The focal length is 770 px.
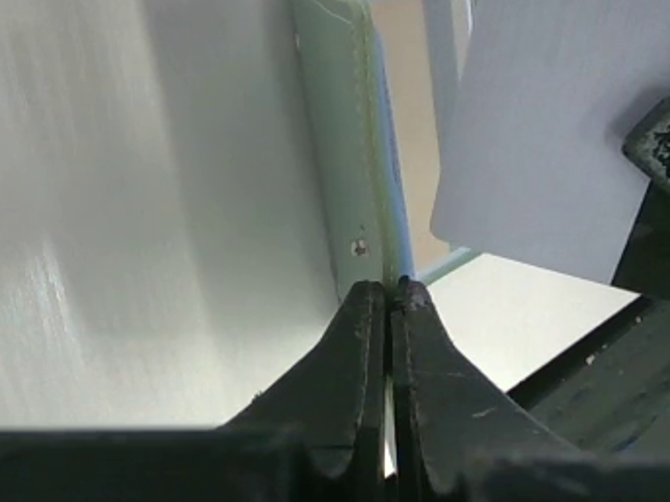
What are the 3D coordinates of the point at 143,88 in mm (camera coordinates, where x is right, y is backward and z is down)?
(-43, -175, -37)

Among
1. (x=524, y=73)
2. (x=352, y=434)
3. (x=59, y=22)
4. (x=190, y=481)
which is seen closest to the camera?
(x=190, y=481)

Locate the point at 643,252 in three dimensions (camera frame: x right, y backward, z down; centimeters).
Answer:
(5.5, -13.3, 0.0)

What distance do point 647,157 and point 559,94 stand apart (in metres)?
0.02

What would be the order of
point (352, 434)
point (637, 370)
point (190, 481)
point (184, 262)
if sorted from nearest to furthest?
point (190, 481) < point (352, 434) < point (184, 262) < point (637, 370)

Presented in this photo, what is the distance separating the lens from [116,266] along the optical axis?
0.590 ft

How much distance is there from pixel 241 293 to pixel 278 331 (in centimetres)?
1.8

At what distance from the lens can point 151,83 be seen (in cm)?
17.6

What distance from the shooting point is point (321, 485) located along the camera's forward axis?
0.139ft

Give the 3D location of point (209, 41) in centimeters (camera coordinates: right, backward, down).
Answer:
(-3.0, -18.4, -5.1)

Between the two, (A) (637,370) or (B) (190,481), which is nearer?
(B) (190,481)

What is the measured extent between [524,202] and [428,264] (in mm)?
118

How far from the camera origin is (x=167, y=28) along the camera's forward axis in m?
0.17

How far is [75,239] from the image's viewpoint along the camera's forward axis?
0.564 ft

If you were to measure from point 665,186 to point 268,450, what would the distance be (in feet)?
0.33

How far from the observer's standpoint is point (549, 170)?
5.07 inches

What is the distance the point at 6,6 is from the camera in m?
0.15

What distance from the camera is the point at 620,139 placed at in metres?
0.12

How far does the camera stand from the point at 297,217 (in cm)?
21.4

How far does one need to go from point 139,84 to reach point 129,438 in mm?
150

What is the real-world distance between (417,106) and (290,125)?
0.05 m

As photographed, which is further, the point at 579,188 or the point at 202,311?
the point at 202,311

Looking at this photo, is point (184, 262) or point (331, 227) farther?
point (331, 227)
